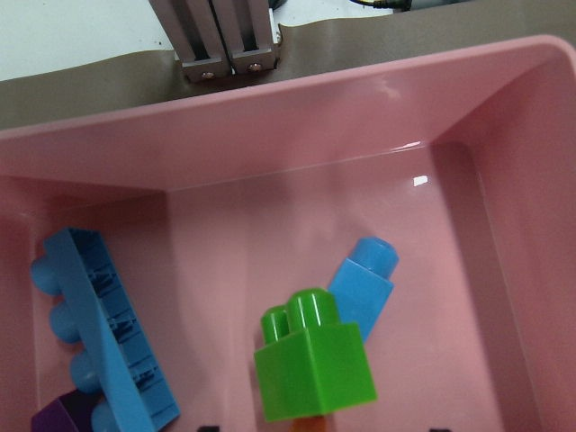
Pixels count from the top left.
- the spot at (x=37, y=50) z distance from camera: 43.3 centimetres
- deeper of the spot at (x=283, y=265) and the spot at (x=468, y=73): The spot at (x=283, y=265)
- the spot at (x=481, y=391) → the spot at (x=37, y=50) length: 50.4 centimetres
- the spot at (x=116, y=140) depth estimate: 20.5 centimetres
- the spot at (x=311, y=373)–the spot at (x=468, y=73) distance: 16.0 centimetres
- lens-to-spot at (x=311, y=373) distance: 19.5 centimetres
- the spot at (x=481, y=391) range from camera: 24.9 centimetres
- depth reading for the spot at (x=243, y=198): 27.9 centimetres
